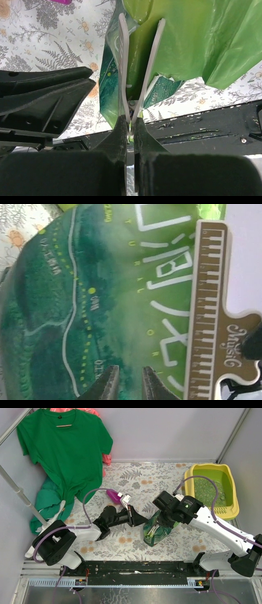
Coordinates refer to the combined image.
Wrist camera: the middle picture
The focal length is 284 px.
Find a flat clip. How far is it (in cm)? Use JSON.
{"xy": [212, 314], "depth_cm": 16.3}
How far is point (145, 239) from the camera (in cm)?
16.7
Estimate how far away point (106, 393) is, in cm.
10.4
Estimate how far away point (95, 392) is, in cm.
10.3
